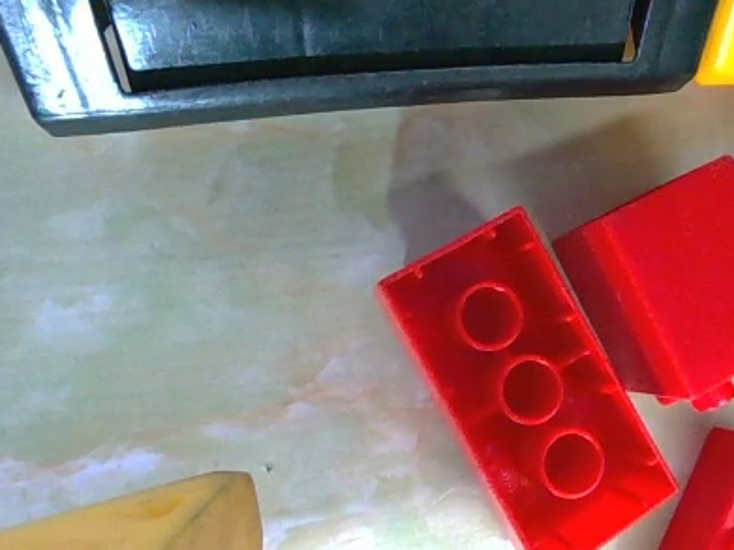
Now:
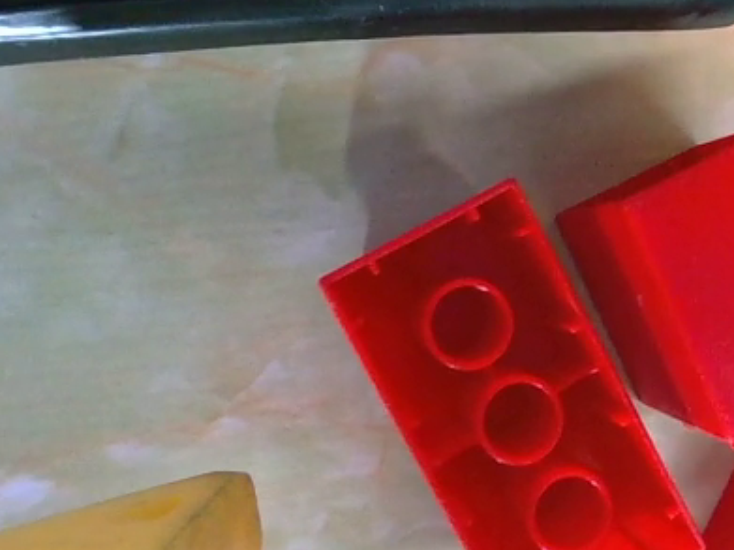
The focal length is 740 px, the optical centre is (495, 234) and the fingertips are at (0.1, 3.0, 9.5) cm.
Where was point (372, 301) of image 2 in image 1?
[417, 299]
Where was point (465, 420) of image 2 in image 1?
[489, 390]
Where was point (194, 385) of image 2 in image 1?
[272, 377]
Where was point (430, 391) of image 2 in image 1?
[461, 368]
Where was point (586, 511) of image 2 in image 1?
[584, 463]
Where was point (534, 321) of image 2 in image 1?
[538, 315]
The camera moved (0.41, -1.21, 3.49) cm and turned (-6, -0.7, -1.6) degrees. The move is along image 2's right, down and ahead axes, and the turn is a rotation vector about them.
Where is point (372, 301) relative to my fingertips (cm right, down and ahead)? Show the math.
Same point in image 1: (417, 299)
Lens distortion: small
Without the rotation = (417, 299) rotated by (6, 0.7, 1.6) degrees = (426, 219)
Parallax in y = 219 - 301 = -82 px
Pixels from centre = 219 - 234 = -15 px
Depth = (focal length * move down - pixels from centre * move ahead) / parallax = (740 * (-1.21) - (-15) * 3.49) / (-82) = (-895.4 - (-52.35)) / (-82) = -843.05 / (-82) = 10.3 cm
Right of the camera = (x - centre x) * depth / focal length = (372 - 495) * 10.3 / 740 = -1.7 cm
Down from the camera = (y - centre y) * depth / focal length = (301 - 234) * 10.3 / 740 = 0.9 cm
Offset = (right, down, depth) - fingertips = (-1.7, 0.9, 10.3) - (0.1, 3.0, 9.5) = (-1.8, -2.1, 0.8) cm
Between the fingers? no
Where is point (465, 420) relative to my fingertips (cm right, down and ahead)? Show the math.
Same point in image 1: (489, 390)
Lens distortion: small
Without the rotation = (489, 390) rotated by (6, 0.7, 1.6) degrees = (495, 310)
Parallax in y = 310 - 420 = -110 px
Pixels from centre = 310 - 234 = 76 px
Depth = (focal length * move down - pixels from centre * move ahead) / parallax = (740 * (-1.21) - 76 * 3.49) / (-110) = (-895.4 - 265.24) / (-110) = -1160.64 / (-110) = 10.6 cm
Right of the camera = (x - centre x) * depth / focal length = (465 - 495) * 10.6 / 740 = -0.4 cm
Down from the camera = (y - centre y) * depth / focal length = (420 - 234) * 10.6 / 740 = 2.7 cm
Offset = (right, down, depth) - fingertips = (-0.4, 2.7, 10.6) - (0.1, 3.0, 9.5) = (-0.5, -0.3, 1.1) cm
Between the fingers? maybe
